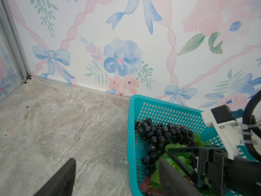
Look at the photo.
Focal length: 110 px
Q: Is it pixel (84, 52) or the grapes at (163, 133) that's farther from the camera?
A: pixel (84, 52)
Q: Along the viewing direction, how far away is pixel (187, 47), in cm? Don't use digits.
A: forty-two centimetres
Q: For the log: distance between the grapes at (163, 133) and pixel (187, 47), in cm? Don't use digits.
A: thirty centimetres
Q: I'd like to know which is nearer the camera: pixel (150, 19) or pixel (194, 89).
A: pixel (150, 19)
